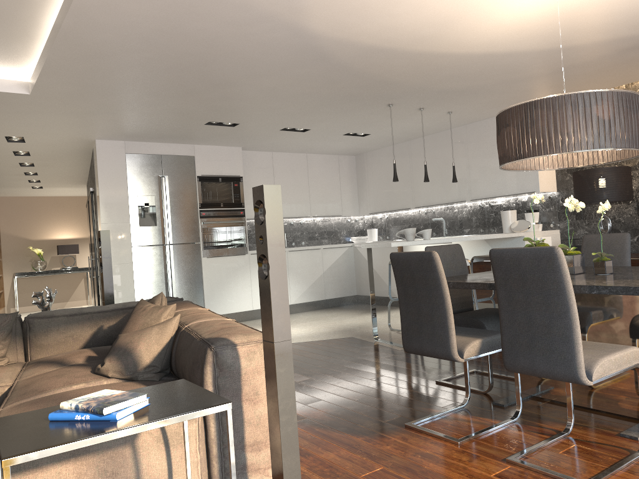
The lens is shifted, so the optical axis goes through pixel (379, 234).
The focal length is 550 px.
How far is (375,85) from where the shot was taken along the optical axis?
5203mm

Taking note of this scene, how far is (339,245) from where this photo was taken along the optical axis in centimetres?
885

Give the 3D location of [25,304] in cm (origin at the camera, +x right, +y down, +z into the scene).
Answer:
(-762, 151, 1180)

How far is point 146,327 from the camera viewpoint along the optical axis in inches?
124

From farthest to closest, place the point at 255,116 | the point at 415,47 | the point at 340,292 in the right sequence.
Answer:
the point at 340,292 > the point at 255,116 > the point at 415,47

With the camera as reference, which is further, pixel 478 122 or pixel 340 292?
pixel 340 292

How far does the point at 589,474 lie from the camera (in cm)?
228

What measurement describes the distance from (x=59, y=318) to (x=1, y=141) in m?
3.83

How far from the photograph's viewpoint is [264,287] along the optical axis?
2046 mm

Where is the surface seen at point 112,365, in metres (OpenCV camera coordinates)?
(-1.35, 0.66, 2.77)

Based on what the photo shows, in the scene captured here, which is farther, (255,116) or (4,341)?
(255,116)

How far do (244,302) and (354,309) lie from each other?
1.64m

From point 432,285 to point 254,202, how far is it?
1084 millimetres

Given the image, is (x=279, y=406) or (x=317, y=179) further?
(x=317, y=179)

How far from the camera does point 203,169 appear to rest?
7527 millimetres

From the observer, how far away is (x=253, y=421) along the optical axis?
230cm

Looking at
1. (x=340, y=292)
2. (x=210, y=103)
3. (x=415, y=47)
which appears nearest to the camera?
(x=415, y=47)

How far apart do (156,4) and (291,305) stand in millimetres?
5639

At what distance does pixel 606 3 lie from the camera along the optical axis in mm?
3651

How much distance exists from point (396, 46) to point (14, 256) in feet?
36.4

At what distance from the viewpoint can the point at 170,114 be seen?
5760 millimetres

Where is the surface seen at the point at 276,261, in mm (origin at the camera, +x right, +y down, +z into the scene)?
(-381, 102, 2026)

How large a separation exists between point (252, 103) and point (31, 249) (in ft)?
29.8
